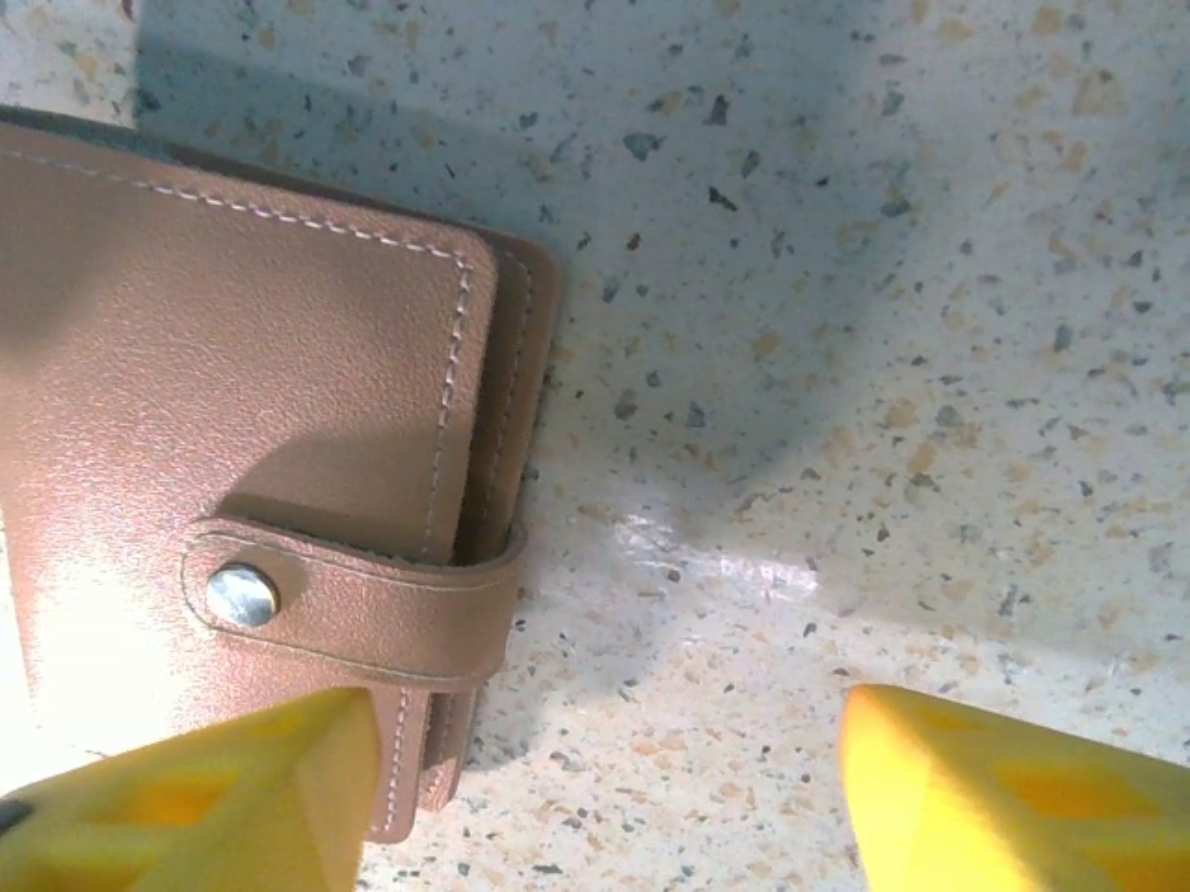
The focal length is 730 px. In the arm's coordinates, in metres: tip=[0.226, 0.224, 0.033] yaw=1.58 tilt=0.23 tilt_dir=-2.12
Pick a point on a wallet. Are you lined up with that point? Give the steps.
Wallet: at (270, 380)
Where the gripper would land: (637, 620)
Error right in the image ≈ -0.044 m
Error up in the image ≈ 0.042 m
Image right, in the arm's axes = (cos(yaw), sin(yaw)) = (cos(1.58), sin(1.58)) = (-0.009, 1.000)
Image up, in the arm's axes = (-sin(yaw), cos(yaw)) = (-1.000, -0.009)
Move = error right × image right + error up × image up = -0.044 × (-0.009, 1.000) + 0.042 × (-1.000, -0.009) = (-0.042, -0.044) m
New position = tip + move = (0.226, 0.224) + (-0.042, -0.044) = (0.184, 0.180) m
Length of the move = √((-0.042)² + (-0.044)²) = 0.061 m
Lined up (within 0.02 m)? 0.061 ≥ 0.02, so no
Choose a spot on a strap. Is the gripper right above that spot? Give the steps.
Strap: at (406, 623)
Where the gripper would land: (637, 620)
Error right in the image ≈ -0.028 m
Error up in the image ≈ 0.009 m
Image right, in the arm's axes = (cos(yaw), sin(yaw)) = (cos(1.58), sin(1.58)) = (-0.009, 1.000)
Image up, in the arm's axes = (-sin(yaw), cos(yaw)) = (-1.000, -0.009)
Move = error right × image right + error up × image up = -0.028 × (-0.009, 1.000) + 0.009 × (-1.000, -0.009) = (-0.009, -0.028) m
New position = tip + move = (0.226, 0.224) + (-0.009, -0.028) = (0.217, 0.196) m
Length of the move = √((-0.009)² + (-0.028)²) = 0.029 m
Lined up (within 0.02 m)? 0.029 ≥ 0.02, so no
